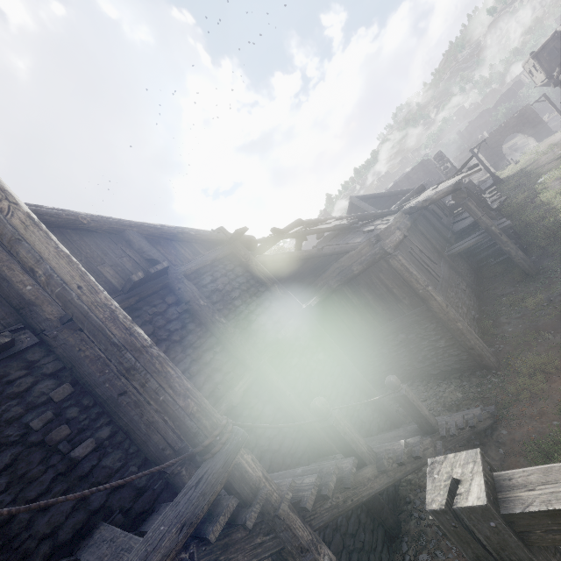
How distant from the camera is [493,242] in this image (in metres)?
14.4

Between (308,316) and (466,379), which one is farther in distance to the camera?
(466,379)

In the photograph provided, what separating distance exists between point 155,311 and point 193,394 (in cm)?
320

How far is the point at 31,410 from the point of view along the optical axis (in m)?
3.92

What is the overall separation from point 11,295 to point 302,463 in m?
6.08

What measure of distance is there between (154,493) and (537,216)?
20792 mm

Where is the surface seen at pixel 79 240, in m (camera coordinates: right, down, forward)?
(-4.10, -0.81, 5.71)

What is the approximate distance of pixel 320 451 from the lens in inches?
243

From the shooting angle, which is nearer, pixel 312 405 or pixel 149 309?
pixel 312 405

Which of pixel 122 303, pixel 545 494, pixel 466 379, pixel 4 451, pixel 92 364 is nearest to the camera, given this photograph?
pixel 545 494

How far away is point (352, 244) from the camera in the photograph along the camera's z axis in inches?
398

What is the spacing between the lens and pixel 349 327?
11.2 metres

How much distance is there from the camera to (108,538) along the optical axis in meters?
3.26

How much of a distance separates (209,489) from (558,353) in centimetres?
968

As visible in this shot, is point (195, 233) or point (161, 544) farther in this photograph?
point (195, 233)

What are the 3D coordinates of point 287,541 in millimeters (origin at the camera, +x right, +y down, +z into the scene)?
(76, 2666, 2867)

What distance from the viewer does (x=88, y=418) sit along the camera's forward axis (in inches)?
167

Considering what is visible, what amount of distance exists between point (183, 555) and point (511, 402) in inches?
334

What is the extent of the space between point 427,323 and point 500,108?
88.2 meters

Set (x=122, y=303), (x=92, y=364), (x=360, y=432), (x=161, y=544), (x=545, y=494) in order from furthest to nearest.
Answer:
(x=360, y=432)
(x=122, y=303)
(x=92, y=364)
(x=161, y=544)
(x=545, y=494)

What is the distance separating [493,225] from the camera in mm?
11688

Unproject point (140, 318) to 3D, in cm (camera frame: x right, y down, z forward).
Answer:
(-278, 76, 557)

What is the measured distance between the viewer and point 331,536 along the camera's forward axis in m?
5.30
